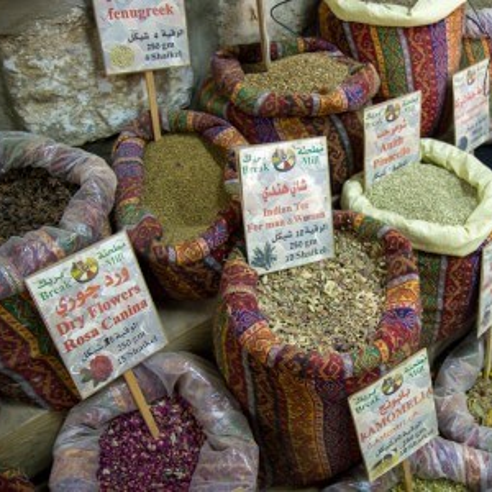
The width of the dried seed pile at pixel 328,299 is 22 centimetres.
Going straight from the dried seed pile at pixel 328,299 to the wooden stake at pixel 141,402 covers 36 centimetres.
To fit around the price sign at pixel 99,312, the fingers should spread 17 centimetres.
The price sign at pixel 99,312 lies at roughly 155 centimetres from the camera.
